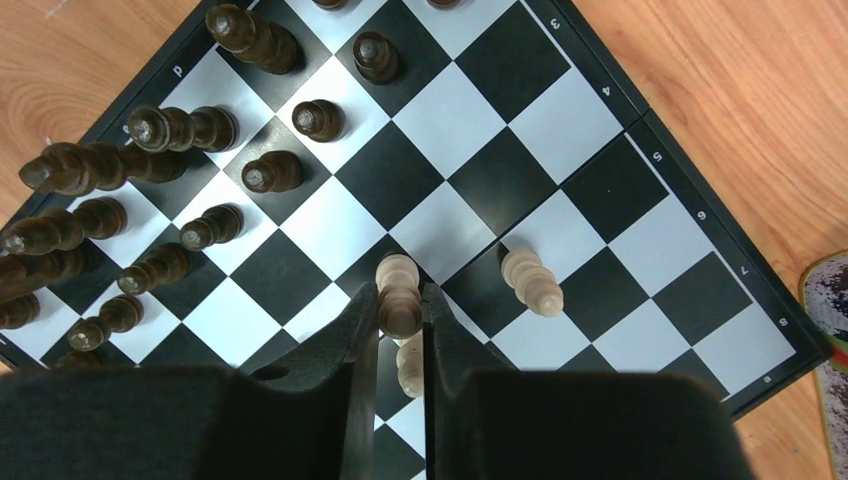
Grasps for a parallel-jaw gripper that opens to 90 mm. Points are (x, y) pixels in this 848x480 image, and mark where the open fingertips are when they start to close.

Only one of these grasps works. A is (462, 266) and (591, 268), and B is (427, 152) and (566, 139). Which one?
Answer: A

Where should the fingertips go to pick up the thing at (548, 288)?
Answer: [[485, 296], [562, 244]]

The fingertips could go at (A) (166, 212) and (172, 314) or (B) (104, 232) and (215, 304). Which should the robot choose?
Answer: A

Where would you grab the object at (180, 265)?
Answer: [[163, 233], [170, 294]]

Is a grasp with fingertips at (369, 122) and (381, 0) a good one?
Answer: Yes

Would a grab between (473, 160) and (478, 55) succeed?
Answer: No

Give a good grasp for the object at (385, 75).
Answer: [[376, 6], [377, 116]]

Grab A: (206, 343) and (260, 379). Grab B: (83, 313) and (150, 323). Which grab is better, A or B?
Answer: B

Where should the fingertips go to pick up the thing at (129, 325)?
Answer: [[114, 279], [117, 353]]

